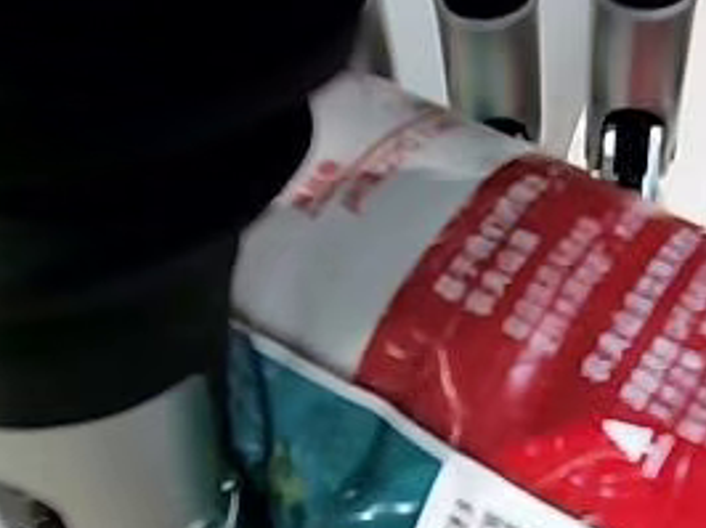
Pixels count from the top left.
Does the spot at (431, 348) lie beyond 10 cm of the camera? no
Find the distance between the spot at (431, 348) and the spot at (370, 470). 1.4 cm
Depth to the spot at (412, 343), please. 8.3 cm
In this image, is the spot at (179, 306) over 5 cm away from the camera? yes
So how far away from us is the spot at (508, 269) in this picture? 8.4 cm
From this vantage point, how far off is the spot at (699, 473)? 7.0 cm
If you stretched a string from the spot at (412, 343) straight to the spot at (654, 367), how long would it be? 2.4 cm
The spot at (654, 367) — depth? 7.5 cm
